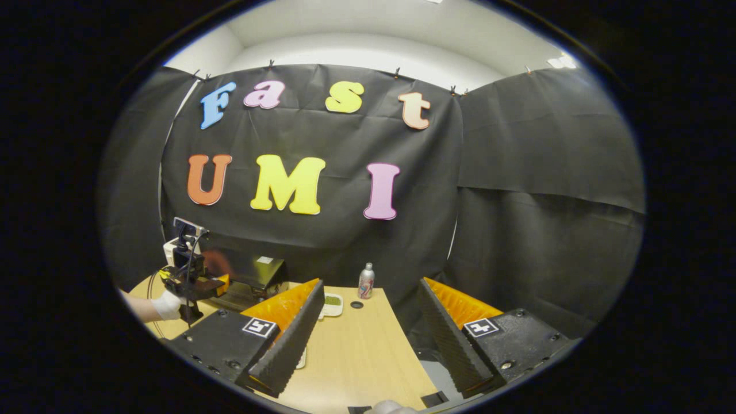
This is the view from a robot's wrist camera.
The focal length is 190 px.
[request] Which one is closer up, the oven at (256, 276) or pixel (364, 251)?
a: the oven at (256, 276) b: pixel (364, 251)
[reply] a: the oven at (256, 276)
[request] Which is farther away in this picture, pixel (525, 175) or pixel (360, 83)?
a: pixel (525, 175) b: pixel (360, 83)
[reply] b: pixel (360, 83)
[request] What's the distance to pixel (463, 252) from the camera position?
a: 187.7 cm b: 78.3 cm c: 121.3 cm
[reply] b: 78.3 cm
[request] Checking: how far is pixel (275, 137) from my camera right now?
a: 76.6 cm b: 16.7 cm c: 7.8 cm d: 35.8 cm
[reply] a: 76.6 cm
